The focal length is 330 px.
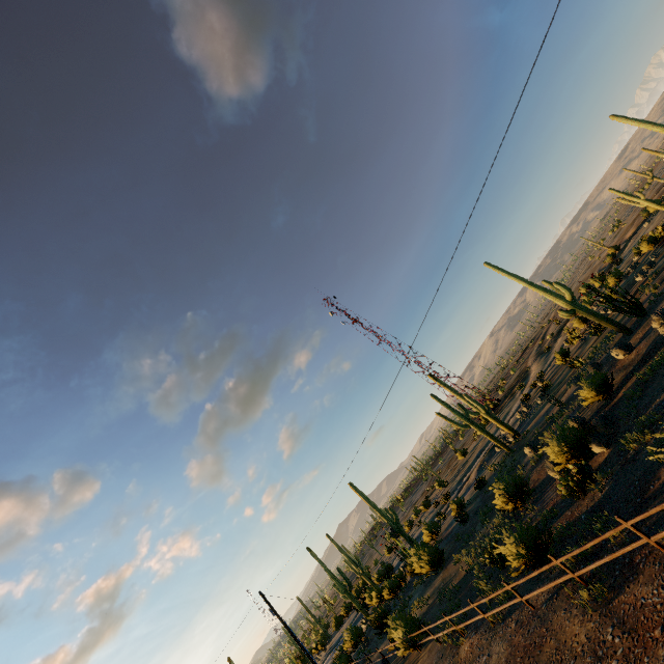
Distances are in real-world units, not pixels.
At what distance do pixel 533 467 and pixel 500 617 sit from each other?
39.3ft

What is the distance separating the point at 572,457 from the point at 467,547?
1164 cm

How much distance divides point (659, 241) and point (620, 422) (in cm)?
3500

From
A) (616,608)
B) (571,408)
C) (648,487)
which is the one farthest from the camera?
(571,408)

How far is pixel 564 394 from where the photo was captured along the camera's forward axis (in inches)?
1055

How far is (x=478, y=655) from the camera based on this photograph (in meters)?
11.3

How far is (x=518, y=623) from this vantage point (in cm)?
1064

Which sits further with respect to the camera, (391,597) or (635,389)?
(391,597)

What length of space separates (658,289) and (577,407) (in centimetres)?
1089

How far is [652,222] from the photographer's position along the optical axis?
57.8m

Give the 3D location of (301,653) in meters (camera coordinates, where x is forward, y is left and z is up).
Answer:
(64.00, 5.90, -61.90)

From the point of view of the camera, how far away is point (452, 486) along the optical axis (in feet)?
170

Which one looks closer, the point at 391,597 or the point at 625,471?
the point at 625,471

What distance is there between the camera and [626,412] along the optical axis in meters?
14.7

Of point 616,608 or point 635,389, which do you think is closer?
point 616,608

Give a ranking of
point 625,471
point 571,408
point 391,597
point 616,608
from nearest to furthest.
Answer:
point 616,608 → point 625,471 → point 571,408 → point 391,597

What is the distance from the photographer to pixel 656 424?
37.6 ft

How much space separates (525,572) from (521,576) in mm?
1357

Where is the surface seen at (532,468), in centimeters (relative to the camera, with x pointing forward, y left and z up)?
(2122, -1283, -872)

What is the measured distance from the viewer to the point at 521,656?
9.28 m

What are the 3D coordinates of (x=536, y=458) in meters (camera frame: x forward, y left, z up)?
(21.23, -13.11, -8.06)

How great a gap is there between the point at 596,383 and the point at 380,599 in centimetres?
3195

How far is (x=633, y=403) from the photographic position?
48.1 feet
